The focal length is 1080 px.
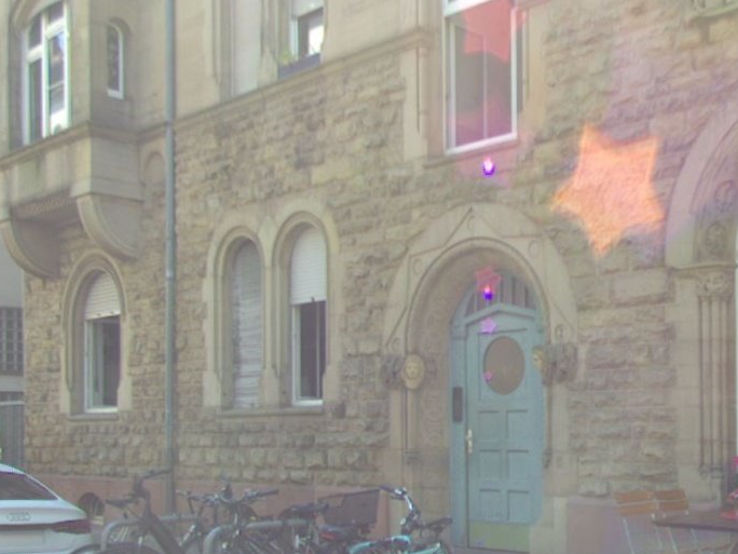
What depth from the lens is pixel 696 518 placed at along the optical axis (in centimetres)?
826

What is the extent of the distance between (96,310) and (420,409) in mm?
7112

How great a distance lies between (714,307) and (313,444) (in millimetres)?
5160

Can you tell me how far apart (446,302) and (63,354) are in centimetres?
789

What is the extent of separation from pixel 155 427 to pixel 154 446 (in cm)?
26

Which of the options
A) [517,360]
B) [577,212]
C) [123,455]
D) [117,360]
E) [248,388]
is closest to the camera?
[577,212]

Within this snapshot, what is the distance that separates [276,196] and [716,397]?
624cm

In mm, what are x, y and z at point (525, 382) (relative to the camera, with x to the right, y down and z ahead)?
(1799, 1159, 12119)

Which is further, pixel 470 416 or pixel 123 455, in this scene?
pixel 123 455

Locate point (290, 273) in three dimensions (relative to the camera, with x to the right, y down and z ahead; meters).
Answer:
(-0.90, -0.03, 12.92)

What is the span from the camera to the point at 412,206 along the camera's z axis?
11131 mm

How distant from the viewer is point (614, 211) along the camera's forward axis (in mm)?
9263

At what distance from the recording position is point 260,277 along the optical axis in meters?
13.4

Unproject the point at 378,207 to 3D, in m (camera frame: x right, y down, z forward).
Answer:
(0.12, -0.70, 11.60)

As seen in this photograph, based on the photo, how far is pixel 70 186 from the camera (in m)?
15.2

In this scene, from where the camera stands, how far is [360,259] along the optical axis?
1176cm

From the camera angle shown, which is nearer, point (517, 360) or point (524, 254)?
point (524, 254)

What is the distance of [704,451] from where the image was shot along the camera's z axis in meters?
8.35

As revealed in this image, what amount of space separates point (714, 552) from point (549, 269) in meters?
2.94

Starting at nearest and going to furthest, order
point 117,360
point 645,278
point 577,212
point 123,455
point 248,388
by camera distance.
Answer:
point 645,278, point 577,212, point 248,388, point 123,455, point 117,360

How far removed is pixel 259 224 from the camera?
13.2 meters

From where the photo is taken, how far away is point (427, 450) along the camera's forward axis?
35.9 ft

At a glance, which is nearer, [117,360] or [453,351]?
[453,351]
